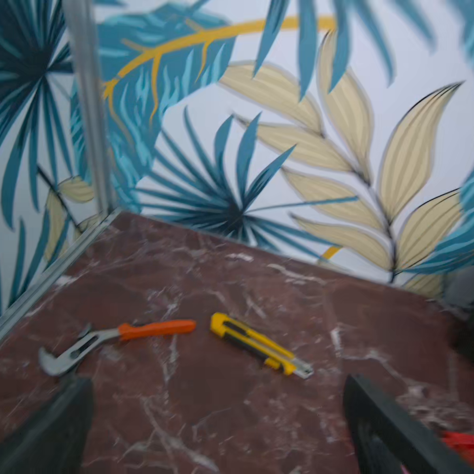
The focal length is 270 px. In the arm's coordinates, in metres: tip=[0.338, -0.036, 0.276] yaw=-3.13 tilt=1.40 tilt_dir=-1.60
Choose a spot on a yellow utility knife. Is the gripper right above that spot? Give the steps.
Yellow utility knife: at (258, 342)
Spot straight below the gripper: below the picture
Error right in the picture ≈ 0.112 m
Error up in the picture ≈ 0.179 m
Picture right, in the arm's axes = (cos(yaw), sin(yaw)) = (cos(-3.13), sin(-3.13)) = (-1.000, -0.012)
Picture up, in the arm's axes = (-sin(yaw), cos(yaw)) = (0.012, -1.000)
Move = error right × picture right + error up × picture up = 0.112 × (-1.000, -0.012) + 0.179 × (0.012, -1.000) = (-0.110, -0.180) m
Goal = tip + move = (0.338, -0.036) + (-0.110, -0.180) = (0.228, -0.216) m
Distance to move = √((-0.110)² + (-0.180)²) = 0.211 m
Lined up (within 0.02 m)? 0.211 ≥ 0.02, so no
